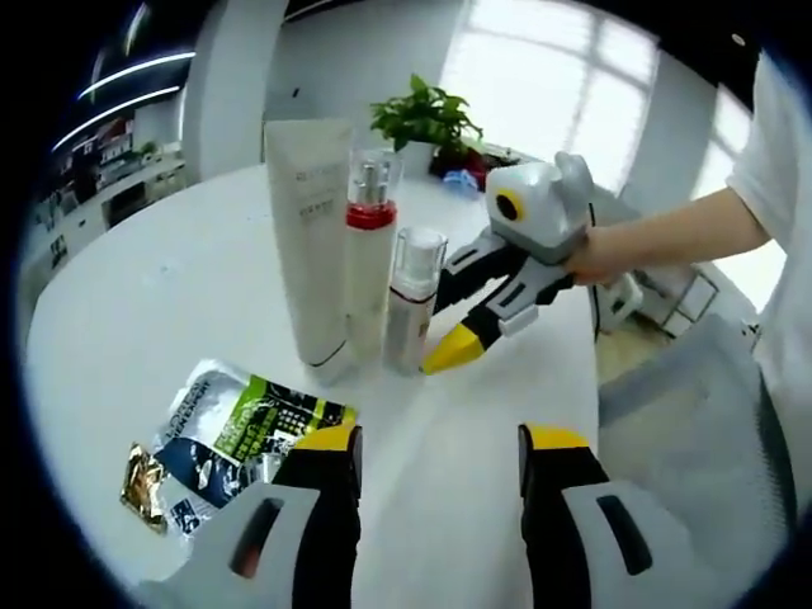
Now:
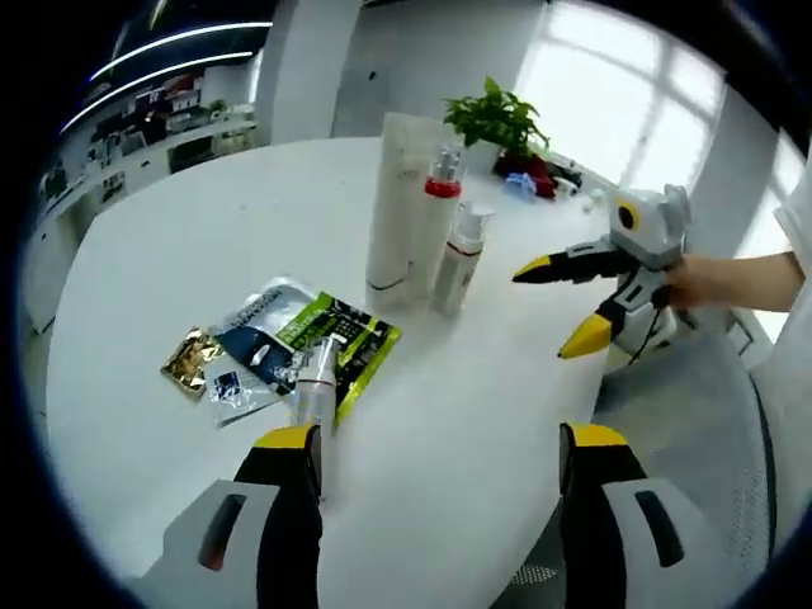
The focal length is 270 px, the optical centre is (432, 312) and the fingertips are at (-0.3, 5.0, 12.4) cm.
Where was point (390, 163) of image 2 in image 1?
[286, 197]
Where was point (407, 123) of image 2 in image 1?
[301, 135]
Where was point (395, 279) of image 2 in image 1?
[334, 348]
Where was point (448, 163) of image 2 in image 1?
[375, 178]
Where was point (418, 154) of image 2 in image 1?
[325, 176]
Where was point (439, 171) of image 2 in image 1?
[365, 193]
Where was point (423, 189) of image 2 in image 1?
[344, 222]
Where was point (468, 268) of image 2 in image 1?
[423, 317]
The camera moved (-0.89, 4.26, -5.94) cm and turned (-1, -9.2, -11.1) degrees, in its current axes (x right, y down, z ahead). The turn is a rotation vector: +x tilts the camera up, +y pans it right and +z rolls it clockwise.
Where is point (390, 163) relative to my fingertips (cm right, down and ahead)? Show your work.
In image 1: (286, 197)
Lens distortion: too large to triangulate
Depth ≈ 16.7 cm
Right of the camera ≈ -3.0 cm
Down from the camera ≈ -10.5 cm
Offset = (right, down, depth) - fingertips = (-3.0, -10.5, 16.7) - (-0.3, 5.0, 12.4) = (-2.7, -15.5, 4.3) cm
Between the fingers? no
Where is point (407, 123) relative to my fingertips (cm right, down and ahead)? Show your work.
In image 1: (301, 135)
Lens distortion: too large to triangulate
Depth ≈ 15.3 cm
Right of the camera ≈ -1.8 cm
Down from the camera ≈ -13.2 cm
Offset = (right, down, depth) - fingertips = (-1.8, -13.2, 15.3) - (-0.3, 5.0, 12.4) = (-1.5, -18.2, 2.9) cm
Between the fingers? no
